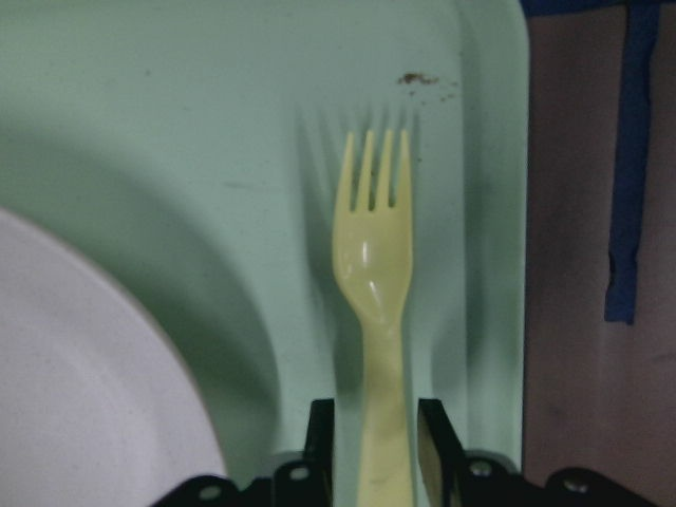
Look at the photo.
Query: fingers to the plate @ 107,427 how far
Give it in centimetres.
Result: 9.0 cm
